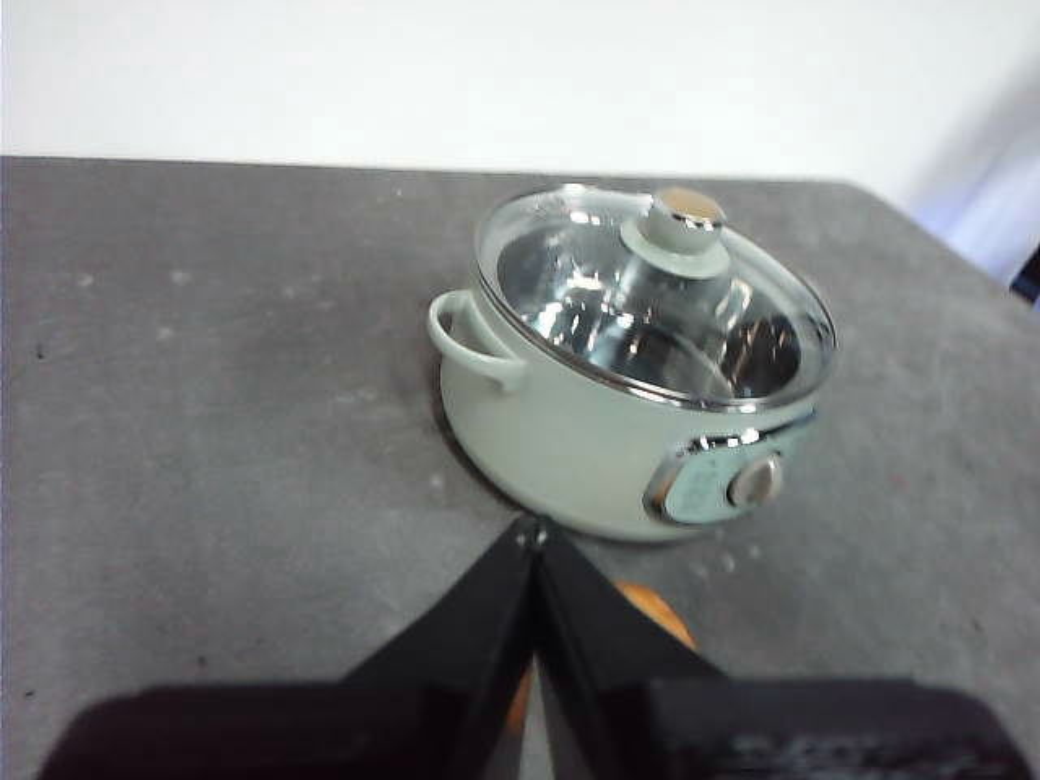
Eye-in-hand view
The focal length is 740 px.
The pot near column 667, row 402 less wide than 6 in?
no
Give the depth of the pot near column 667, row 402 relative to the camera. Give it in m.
0.377 m
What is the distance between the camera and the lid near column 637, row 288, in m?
0.464 m
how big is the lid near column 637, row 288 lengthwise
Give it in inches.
9.3 in
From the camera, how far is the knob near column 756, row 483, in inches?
16.2 in
